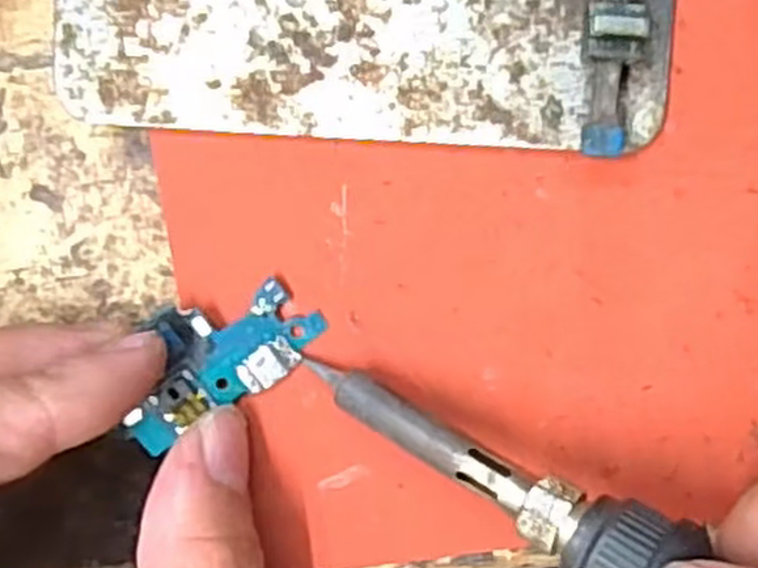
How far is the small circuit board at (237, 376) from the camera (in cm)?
18.4
